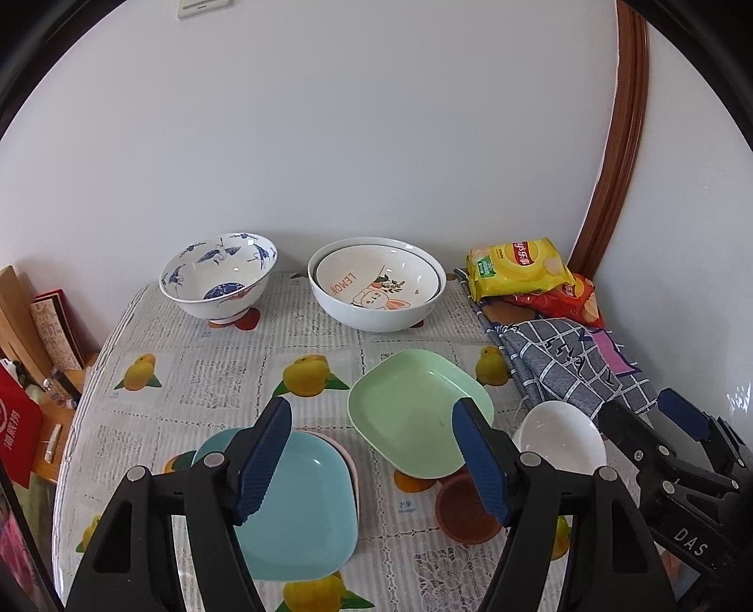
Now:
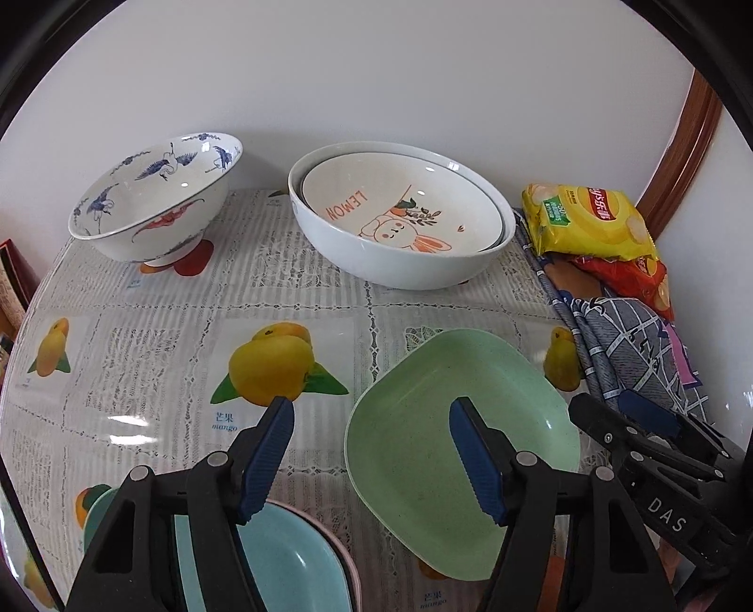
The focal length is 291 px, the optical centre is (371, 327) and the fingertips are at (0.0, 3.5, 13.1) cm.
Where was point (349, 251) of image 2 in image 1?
[346, 313]
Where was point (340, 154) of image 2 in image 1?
[337, 249]
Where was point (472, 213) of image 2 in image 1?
[422, 280]
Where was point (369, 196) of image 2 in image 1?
[356, 275]
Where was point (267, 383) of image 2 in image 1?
[304, 385]
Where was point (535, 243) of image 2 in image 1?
[473, 293]
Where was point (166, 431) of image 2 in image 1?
[244, 413]
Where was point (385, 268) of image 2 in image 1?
[368, 321]
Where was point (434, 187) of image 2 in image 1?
[397, 265]
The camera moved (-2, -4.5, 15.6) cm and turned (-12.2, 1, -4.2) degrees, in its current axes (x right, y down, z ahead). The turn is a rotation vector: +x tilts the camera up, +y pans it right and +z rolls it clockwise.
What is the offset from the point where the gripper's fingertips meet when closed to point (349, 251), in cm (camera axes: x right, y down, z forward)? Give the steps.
In image 1: (346, 313)
Lens distortion: small
Without the rotation = (346, 313) rotated by (12.2, -1, 4.2) degrees = (343, 247)
Shift in x = 343 - 349 = -6 px, too small to triangulate
Depth by eye ≈ 18.0 cm
Right of the camera ≈ -1.4 cm
Down from the camera ≈ -4.9 cm
From the fingertips = (right, down, depth) - fingertips = (-1.4, -4.9, 18.0) - (0.0, 3.5, 13.1) = (-1.4, -8.4, 4.9) cm
Between the fingers? no
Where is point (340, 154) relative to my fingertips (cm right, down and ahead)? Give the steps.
In image 1: (337, 249)
Lens distortion: too large to triangulate
Depth by eye ≈ 25.6 cm
Right of the camera ≈ -3.2 cm
Down from the camera ≈ -17.6 cm
From the fingertips = (right, down, depth) - fingertips = (-3.2, -17.6, 25.6) - (0.0, 3.5, 13.1) = (-3.2, -21.1, 12.5) cm
Between the fingers? no
